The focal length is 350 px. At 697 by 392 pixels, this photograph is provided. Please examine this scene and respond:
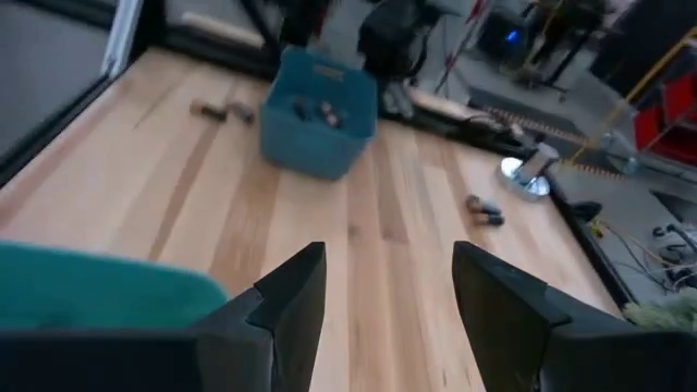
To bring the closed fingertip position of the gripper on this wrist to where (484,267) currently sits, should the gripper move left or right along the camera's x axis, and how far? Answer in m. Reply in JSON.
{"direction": "right", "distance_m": 0.020}

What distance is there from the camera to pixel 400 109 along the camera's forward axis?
64.5 centimetres

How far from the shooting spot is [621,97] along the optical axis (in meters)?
4.154

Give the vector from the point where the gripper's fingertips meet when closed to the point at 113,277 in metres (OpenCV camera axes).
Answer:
(-0.163, 0.032, 0.112)

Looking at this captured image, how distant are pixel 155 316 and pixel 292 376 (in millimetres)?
217

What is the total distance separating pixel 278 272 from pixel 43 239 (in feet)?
1.029

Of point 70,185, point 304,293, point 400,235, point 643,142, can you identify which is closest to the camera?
point 304,293

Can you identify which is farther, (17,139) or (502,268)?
(17,139)

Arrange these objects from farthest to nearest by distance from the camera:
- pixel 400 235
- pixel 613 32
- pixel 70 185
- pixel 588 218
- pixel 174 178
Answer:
pixel 613 32 → pixel 588 218 → pixel 400 235 → pixel 174 178 → pixel 70 185

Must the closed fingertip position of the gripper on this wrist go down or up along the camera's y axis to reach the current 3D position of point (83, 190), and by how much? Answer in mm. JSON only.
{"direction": "up", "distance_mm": 26}

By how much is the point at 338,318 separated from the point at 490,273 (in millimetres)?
273

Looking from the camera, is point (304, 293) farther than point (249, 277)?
No

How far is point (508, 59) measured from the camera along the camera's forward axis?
14.801ft

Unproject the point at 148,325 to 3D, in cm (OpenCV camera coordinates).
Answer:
(-14.5, 9.0, 24.6)

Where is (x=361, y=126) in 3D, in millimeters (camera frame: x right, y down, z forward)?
(10, -102, 506)

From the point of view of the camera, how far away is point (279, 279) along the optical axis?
0.078m

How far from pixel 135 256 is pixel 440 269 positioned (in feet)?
1.051

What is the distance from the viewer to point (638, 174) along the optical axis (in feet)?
11.564

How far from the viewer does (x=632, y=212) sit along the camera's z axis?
9.430ft

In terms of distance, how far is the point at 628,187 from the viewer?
10.581 feet

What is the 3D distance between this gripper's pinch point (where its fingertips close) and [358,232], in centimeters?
31.2

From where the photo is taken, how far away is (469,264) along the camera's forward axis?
0.087 m

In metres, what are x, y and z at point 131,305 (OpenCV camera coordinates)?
(-0.150, 0.073, 0.235)

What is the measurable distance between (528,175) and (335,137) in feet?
1.304

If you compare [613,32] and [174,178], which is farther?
[613,32]

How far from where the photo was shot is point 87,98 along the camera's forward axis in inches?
16.42
